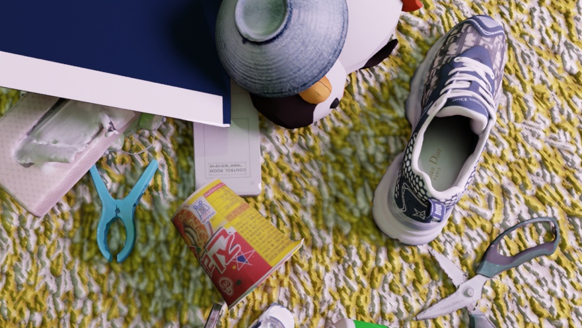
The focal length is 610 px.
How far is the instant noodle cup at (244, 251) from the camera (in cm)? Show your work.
Opposite edges: (193, 192), (266, 278)
Real size parallel to the image plane ≈ 11.7 cm
Size in the image = √((266 − 193)² + (278 − 192)²) = 113 px
Depth = focal length × real size ÷ size in the image = 610 × 11.7 ÷ 113 = 63.2 cm
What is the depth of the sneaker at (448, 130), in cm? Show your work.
Opposite edges: (480, 15), (406, 243)
Real size parallel to the image plane ≈ 25.1 cm
Size in the image = √((480 − 406)² + (243 − 15)²) = 240 px
Depth = focal length × real size ÷ size in the image = 610 × 25.1 ÷ 240 = 63.8 cm
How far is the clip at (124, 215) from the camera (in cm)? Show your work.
Opposite edges: (154, 159), (108, 260)
Real size parallel to the image plane ≈ 12.2 cm
Size in the image = √((154 − 108)² + (260 − 159)²) = 111 px
Depth = focal length × real size ÷ size in the image = 610 × 12.2 ÷ 111 = 67.0 cm
